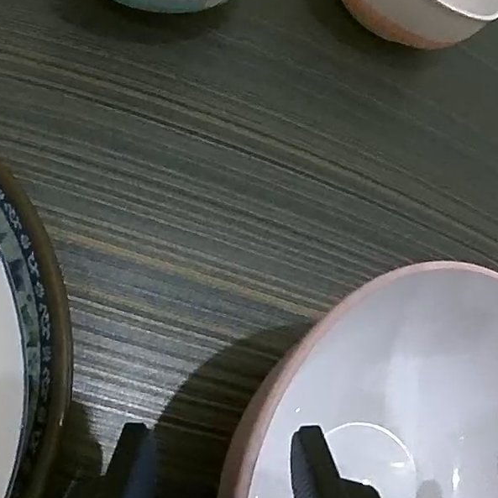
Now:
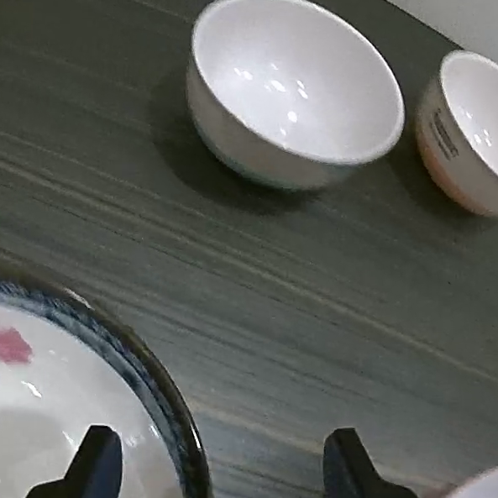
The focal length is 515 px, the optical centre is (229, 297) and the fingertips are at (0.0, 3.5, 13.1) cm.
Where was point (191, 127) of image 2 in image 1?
out of view
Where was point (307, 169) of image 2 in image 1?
out of view
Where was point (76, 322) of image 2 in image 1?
out of view
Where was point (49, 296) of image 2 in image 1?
out of view
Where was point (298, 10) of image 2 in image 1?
out of view
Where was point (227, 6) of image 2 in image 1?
out of view
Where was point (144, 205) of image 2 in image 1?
[26, 45]
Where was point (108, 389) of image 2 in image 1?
out of view
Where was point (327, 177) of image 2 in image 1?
out of view
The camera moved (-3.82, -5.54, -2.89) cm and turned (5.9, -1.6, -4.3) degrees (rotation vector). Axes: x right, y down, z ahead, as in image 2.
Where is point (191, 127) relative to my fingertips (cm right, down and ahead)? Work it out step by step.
Match in image 1: out of view, so can't triangulate
Depth by eye ≈ 26.6 cm
Right of the camera ≈ -2.1 cm
Down from the camera ≈ -9.2 cm
Offset = (right, down, depth) - fingertips = (-2.1, -9.2, 26.6) - (0.0, 3.5, 13.1) = (-2.1, -12.7, 13.5) cm
Between the fingers? no
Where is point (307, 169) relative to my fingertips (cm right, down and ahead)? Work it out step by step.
Match in image 1: out of view, so can't triangulate
Depth by eye ≈ 22.1 cm
Right of the camera ≈ 3.5 cm
Down from the camera ≈ -5.7 cm
Offset = (right, down, depth) - fingertips = (3.5, -5.7, 22.1) - (0.0, 3.5, 13.1) = (3.5, -9.2, 9.0) cm
Between the fingers? no
